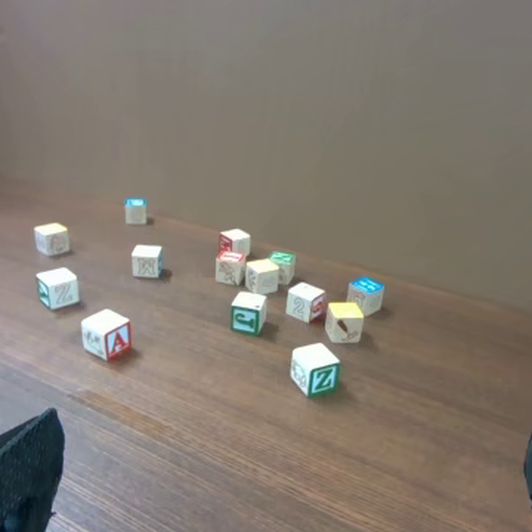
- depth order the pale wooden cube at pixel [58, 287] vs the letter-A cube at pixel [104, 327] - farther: The pale wooden cube
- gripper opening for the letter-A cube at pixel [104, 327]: 0.041 m
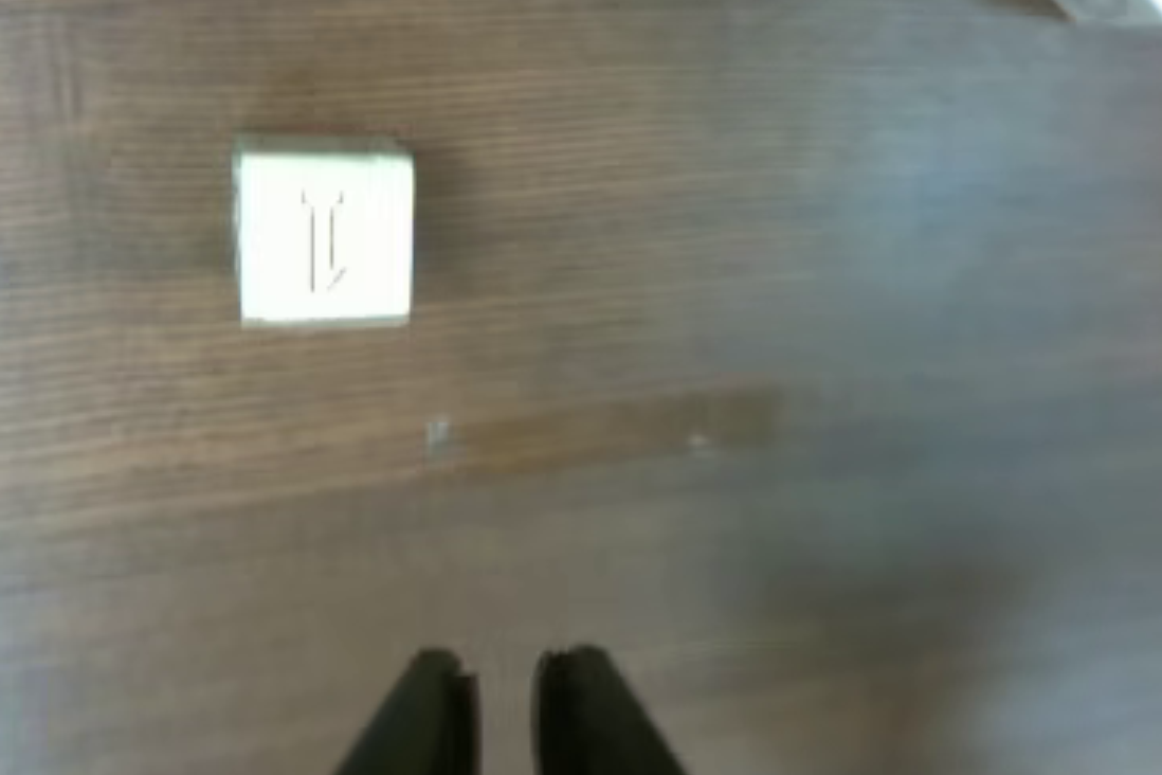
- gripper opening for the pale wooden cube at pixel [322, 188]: 0.031 m
